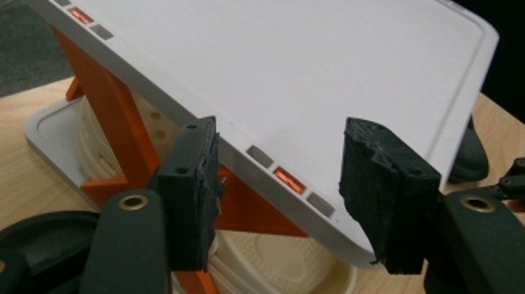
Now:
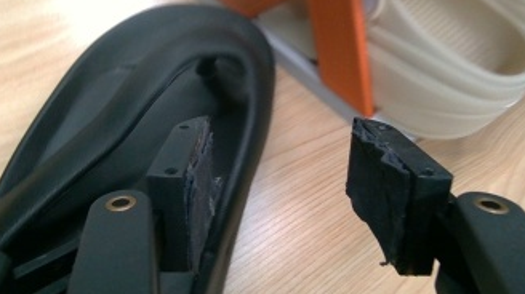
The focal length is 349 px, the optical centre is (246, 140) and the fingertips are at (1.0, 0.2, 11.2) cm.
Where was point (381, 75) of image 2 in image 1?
[225, 293]
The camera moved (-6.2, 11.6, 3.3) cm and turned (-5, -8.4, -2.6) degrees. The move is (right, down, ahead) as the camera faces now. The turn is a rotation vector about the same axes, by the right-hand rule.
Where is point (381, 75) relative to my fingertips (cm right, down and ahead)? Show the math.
Same point in image 1: (225, 293)
Lens distortion: small
With the camera's turn undone = (225, 293) rotated by (5, 8.4, 2.6) degrees = (270, 258)
Parallax in y = 258 - 75 = 183 px
Pixels from centre = 258 - 140 = 118 px
Depth = (focal length · move down - pixels from centre · move ahead) / parallax = (349 · 11.6 - 118 · 3.3) / 183 = (4048.4 - 389.4) / 183 = 3659 / 183 = 20.0 cm
Right of the camera = (x - centre x) · depth / focal length = (381 - 246) · 20.0 / 349 = 7.7 cm
Down from the camera = (y - centre y) · depth / focal length = (75 - 140) · 20.0 / 349 = -3.7 cm
From the fingertips = (right, down, depth) - fingertips = (7.7, -3.7, 20.0) - (1.0, 0.2, 11.2) = (6.7, -3.9, 8.8) cm
Between the fingers? no
